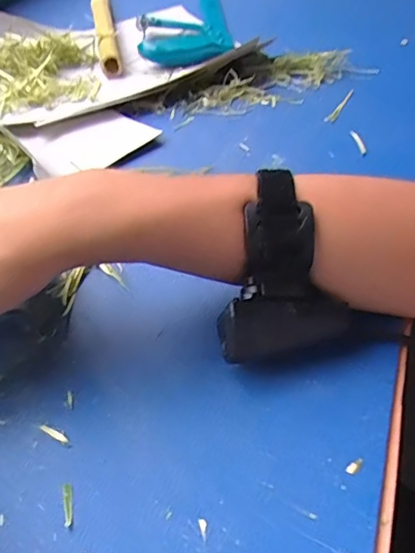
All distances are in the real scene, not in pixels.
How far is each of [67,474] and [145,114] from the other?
0.353 m

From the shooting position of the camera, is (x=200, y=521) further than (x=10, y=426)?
No

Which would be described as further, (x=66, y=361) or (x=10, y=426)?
(x=66, y=361)

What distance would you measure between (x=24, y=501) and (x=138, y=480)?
2.14 inches

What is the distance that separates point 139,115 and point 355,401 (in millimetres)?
342

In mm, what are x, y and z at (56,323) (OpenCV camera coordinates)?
(-93, 29, 326)

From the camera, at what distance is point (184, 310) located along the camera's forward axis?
0.333m

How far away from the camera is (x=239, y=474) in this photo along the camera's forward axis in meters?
0.262

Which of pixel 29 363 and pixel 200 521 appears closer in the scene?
pixel 200 521

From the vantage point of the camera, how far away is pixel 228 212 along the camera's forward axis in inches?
10.63

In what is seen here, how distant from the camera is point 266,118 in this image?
0.504 metres

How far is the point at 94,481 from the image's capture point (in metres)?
0.260

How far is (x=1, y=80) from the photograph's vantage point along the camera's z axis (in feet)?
1.758

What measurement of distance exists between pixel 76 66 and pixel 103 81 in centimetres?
4.5

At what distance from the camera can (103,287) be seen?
1.154 feet

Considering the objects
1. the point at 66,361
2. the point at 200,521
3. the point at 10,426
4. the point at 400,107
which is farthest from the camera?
the point at 400,107

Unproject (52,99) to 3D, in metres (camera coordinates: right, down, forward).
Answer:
(-0.150, -0.171, 0.510)

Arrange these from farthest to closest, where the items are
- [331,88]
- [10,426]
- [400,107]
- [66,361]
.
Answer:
[331,88]
[400,107]
[66,361]
[10,426]

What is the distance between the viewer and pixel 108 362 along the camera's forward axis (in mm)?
312

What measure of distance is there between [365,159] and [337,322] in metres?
0.217

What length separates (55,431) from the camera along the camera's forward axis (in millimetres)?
278

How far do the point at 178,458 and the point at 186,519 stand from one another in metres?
0.030

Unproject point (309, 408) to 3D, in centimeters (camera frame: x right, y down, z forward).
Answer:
(5.5, 7.1, 28.5)
